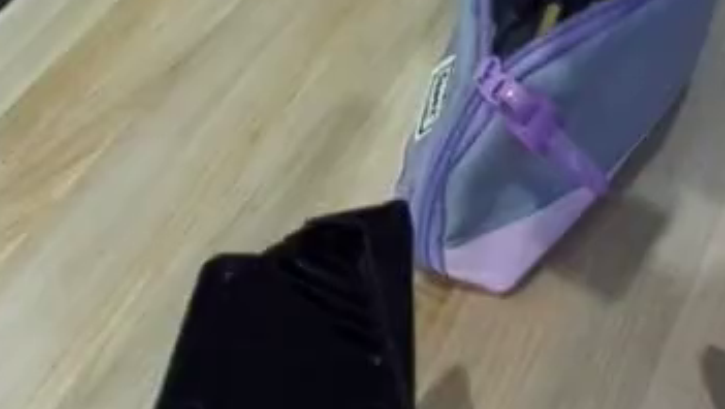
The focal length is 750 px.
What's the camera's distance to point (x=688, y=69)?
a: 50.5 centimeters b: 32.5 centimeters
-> b
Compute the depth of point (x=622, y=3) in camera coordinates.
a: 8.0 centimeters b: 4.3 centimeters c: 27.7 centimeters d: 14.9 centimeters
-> c
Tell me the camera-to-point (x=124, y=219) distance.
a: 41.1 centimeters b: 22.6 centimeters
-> a
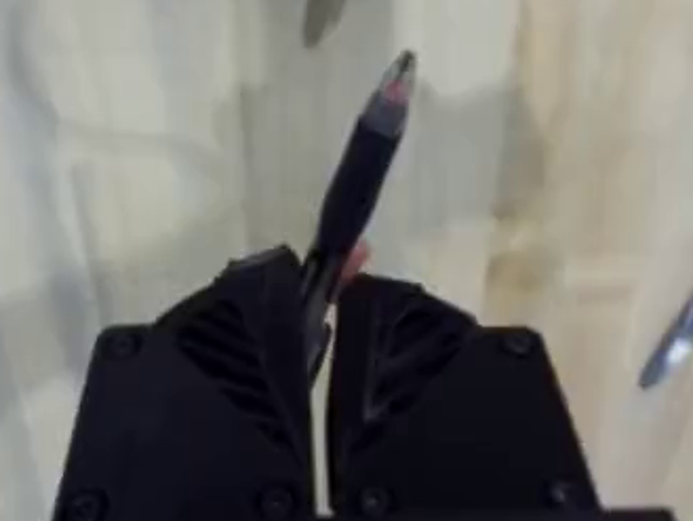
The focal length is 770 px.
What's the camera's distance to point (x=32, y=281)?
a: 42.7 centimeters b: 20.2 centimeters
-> a
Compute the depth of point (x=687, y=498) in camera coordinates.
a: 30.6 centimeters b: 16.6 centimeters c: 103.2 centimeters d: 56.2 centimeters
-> d
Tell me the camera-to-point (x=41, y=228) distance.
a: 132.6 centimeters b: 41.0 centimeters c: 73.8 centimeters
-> b
